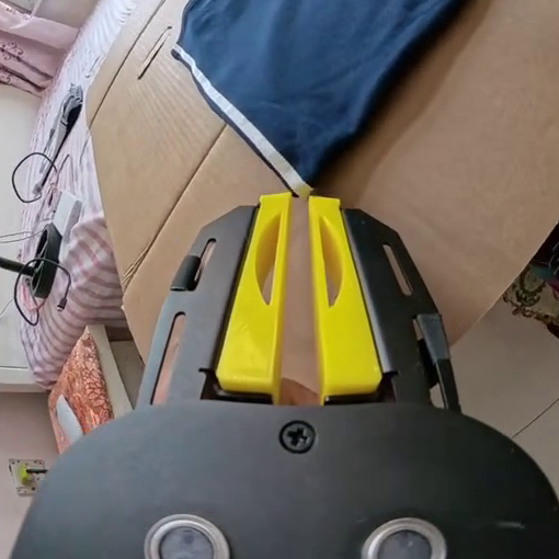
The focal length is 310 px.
Query: Of the two, the surface at column 173, row 163 and the surface at column 532, row 200, which one is farther back?
Result: the surface at column 173, row 163
Query: What's the camera's distance to the surface at column 538, row 67?
Result: 183 millimetres
Query: Need depth of the surface at column 338, row 118 from the camera.
Result: 308 millimetres
Query: Between the surface at column 173, row 163 and the surface at column 128, row 254, what's the distance?
Result: 233 millimetres
Query: Quick check: how far is the surface at column 538, row 67 from the surface at column 338, row 118?
Result: 230 millimetres
Query: Which is farther away in this picture, the surface at column 47, row 105 or the surface at column 220, row 71?
Result: the surface at column 47, row 105
